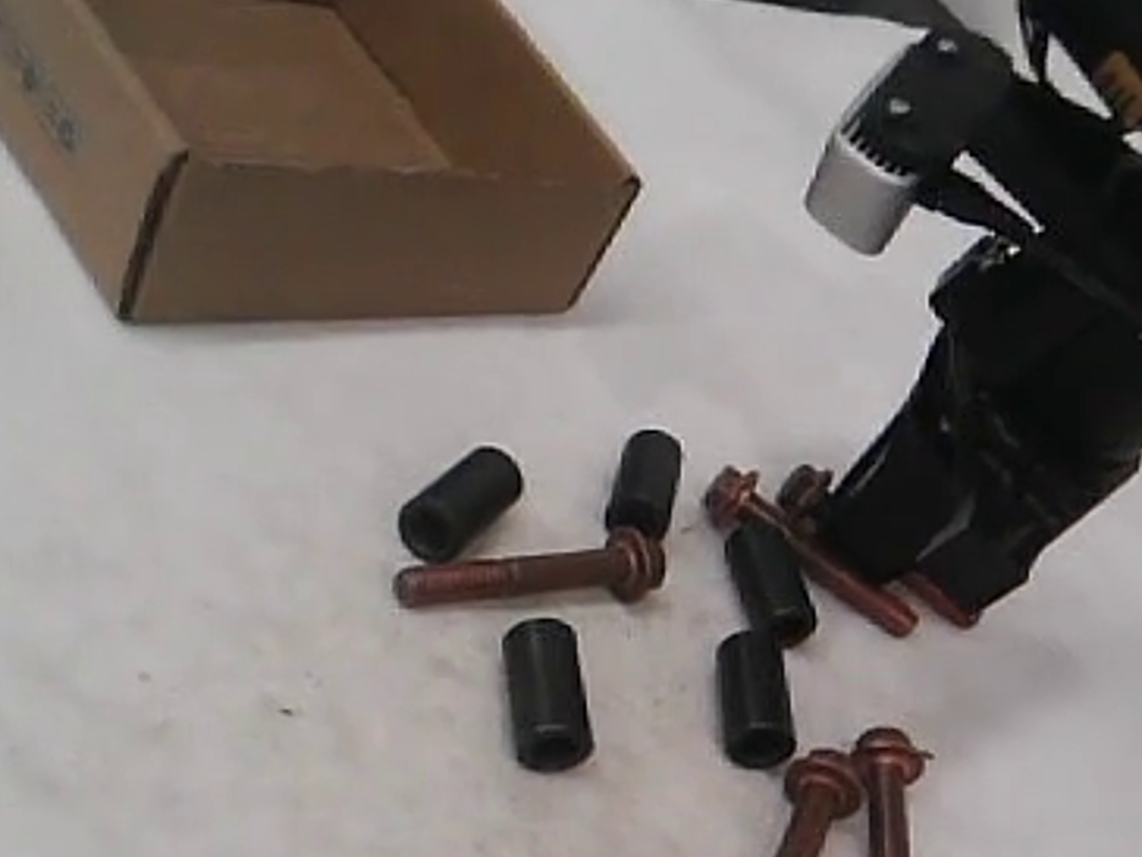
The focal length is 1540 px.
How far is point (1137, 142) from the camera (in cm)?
36.2
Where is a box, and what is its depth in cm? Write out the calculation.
Location: (381, 237)
Endpoints: (4, 144), (616, 144)
Apparent size = 616 - 4 = 612 px
Real size: about 16.4 cm
Distance from the camera = focal length * real size / apparent size = 1540 * 16.4 / 612 = 41.3 cm
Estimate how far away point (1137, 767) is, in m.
0.475
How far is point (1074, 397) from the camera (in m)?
0.391
